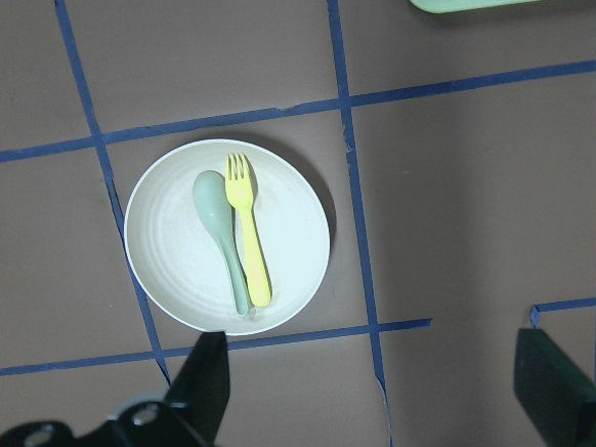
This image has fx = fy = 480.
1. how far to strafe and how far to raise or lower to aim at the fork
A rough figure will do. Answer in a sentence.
I'd say 108 millimeters left and 8 millimeters up.
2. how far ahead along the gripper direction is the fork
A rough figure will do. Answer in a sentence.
The fork is 296 millimeters ahead.
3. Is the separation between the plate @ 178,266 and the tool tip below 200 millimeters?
No
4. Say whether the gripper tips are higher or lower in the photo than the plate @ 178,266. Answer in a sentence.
The gripper tips are lower in the photo.
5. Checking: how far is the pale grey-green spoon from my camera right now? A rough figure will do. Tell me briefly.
Looks like 454 millimeters.
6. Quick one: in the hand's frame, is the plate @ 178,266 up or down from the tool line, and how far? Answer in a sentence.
The gripper should go 69 millimeters down.
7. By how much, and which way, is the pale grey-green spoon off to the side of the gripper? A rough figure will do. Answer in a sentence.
It's 135 millimeters left.
